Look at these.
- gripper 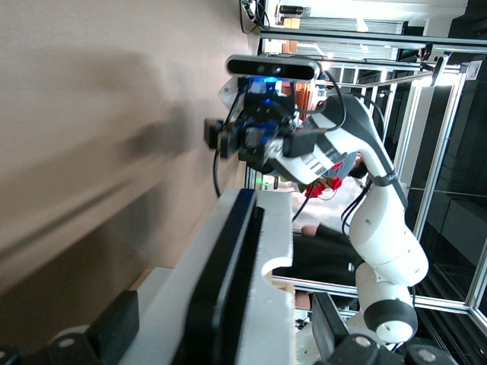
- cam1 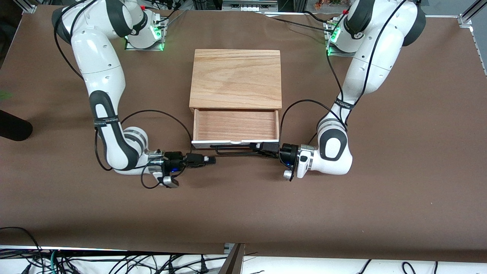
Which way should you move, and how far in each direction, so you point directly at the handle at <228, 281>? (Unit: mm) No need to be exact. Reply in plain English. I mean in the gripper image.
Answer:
The lateral and vertical move bringing the gripper in line with the handle at <228, 281> is 1 millimeter to the right and 11 millimeters up.
